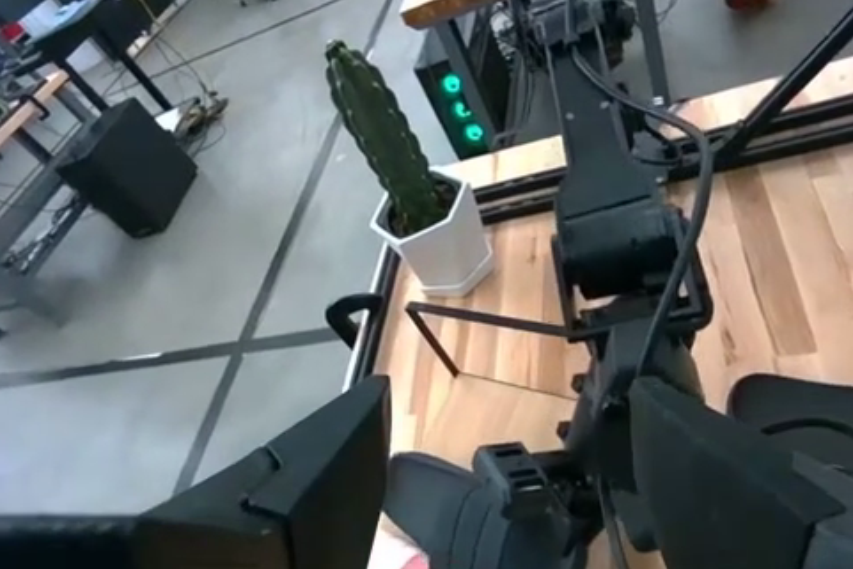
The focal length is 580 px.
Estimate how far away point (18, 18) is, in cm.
336.0
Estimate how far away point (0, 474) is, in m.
2.525
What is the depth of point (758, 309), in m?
0.649
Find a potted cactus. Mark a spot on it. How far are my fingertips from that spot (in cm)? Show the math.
Where the fingertips would meet: at (519, 406), depth ≈ 11.0 cm
Potted cactus: at (424, 220), depth ≈ 77.0 cm
Forward = object depth - fingertip depth = 77.0 - 11.0 = 66.0 cm
Right of the fingertips ≈ -6.6 cm
Down from the fingertips ≈ -13.3 cm
Total distance = √(forward² + right² + down²) = √(66.0² + (-6.6)² + (-13.3)²) = 67.6 cm
